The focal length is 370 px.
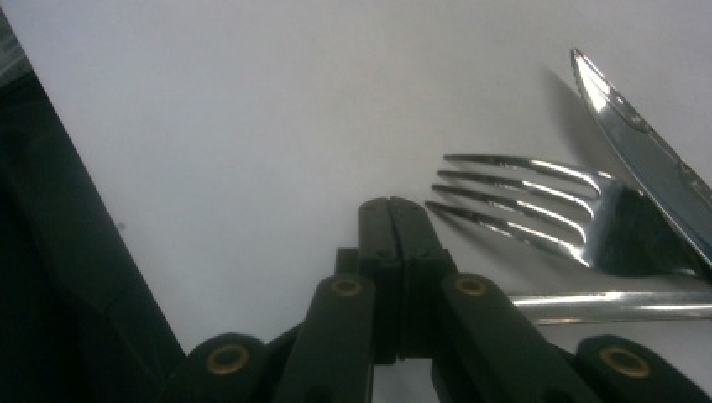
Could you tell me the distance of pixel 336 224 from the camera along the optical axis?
0.390 ft

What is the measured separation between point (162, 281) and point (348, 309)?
90mm

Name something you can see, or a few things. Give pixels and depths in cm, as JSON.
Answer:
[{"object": "shiny steel fork", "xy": [536, 205], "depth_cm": 10.3}, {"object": "steel knife blade", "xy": [647, 133], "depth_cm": 10.2}, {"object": "bright metal shaft", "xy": [605, 306], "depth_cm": 8.2}]

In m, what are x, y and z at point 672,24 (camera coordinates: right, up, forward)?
(0.101, 0.056, 0.116)

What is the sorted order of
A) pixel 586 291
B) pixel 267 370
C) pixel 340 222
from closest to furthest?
pixel 267 370, pixel 586 291, pixel 340 222

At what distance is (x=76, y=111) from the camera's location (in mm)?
145

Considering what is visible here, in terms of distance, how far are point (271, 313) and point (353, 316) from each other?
2.50 inches

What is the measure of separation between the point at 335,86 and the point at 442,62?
3.8cm

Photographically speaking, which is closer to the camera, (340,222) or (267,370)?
(267,370)

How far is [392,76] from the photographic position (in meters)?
0.127

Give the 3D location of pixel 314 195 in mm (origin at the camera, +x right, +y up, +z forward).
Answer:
(-14, 2, 122)

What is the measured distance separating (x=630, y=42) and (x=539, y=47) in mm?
27

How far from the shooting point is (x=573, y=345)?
0.084m

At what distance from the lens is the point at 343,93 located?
128mm

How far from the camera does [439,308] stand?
0.229 feet

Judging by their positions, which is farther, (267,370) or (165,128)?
(165,128)

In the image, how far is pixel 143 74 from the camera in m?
0.143

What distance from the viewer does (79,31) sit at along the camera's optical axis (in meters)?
0.153
